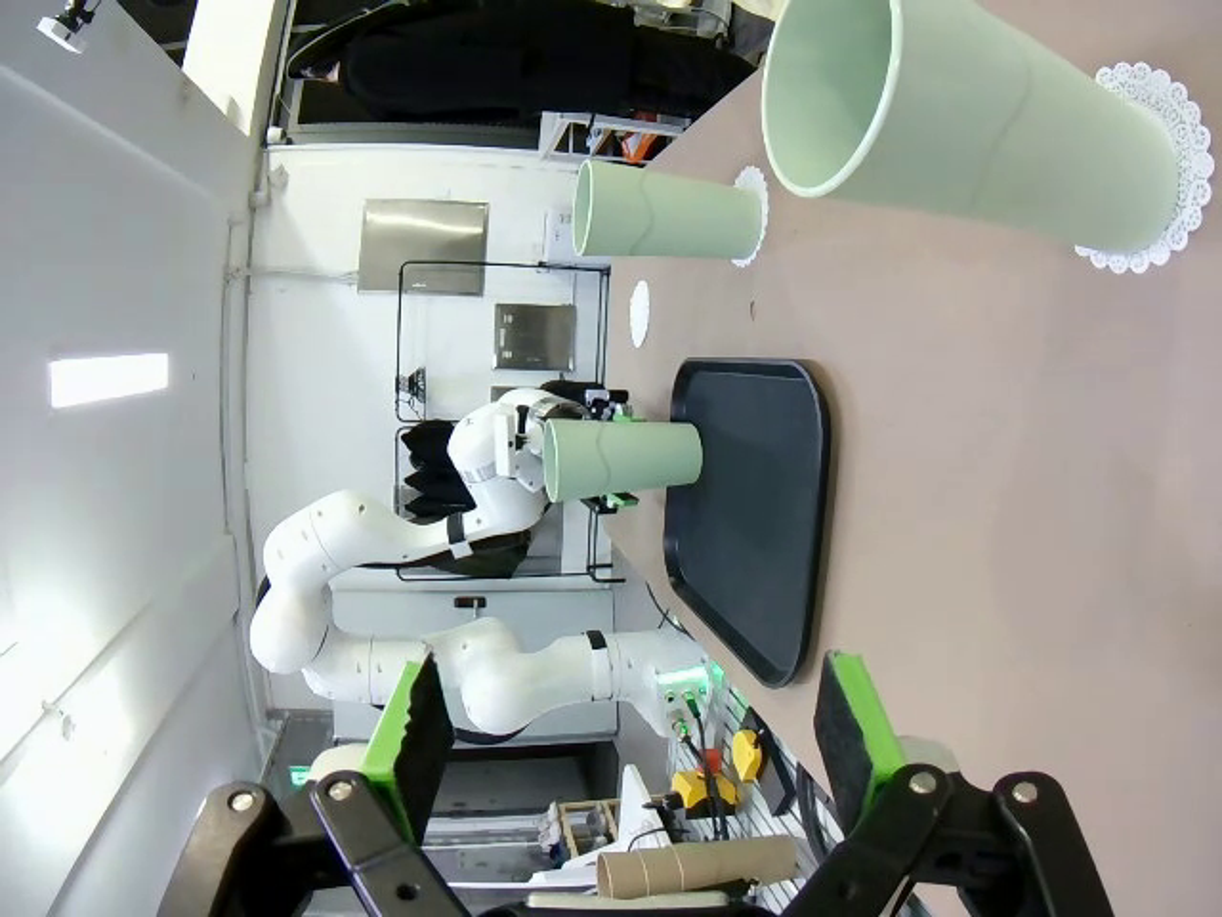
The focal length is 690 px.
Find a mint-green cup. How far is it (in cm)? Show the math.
Pixel: (592, 457)
Opposite edges: (545, 461), (701, 461)
Size in the image = 701 − 545 = 156 px
Physical size ≈ 16.5 cm
Distance = focal length × physical size / size in the image = 690 × 16.5 / 156 = 73.0 cm
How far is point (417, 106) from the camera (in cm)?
211.4
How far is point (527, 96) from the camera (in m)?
2.10
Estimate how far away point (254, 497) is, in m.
4.01
